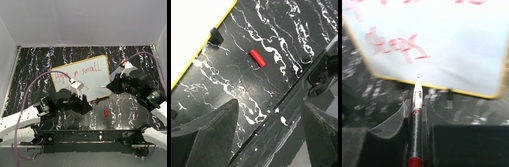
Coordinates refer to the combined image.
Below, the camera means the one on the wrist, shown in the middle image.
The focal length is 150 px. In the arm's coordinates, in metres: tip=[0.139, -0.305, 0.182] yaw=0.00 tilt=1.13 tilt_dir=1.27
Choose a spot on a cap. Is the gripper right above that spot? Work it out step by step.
Cap: pixel (257, 57)
Spot straight below the gripper: (223, 105)
Error right in the picture ~ 0.064 m
Error up in the picture ~ 0.105 m
Picture right, in the arm's axes = (cos(yaw), sin(yaw)) = (cos(0.00), sin(0.00)) = (1.000, 0.000)
Picture up, in the arm's axes = (-sin(yaw), cos(yaw)) = (0.000, 1.000)
Move = error right * picture right + error up * picture up = 0.064 * (1.000, 0.000) + 0.105 * (0.000, 1.000) = (0.064, 0.105) m
Goal = tip + move = (0.139, -0.305) + (0.064, 0.105) = (0.203, -0.200) m
Length of the move = sqrt(0.064**2 + 0.105**2) = 0.123 m
Lined up (within 0.02 m)? 0.123 >= 0.02, so no
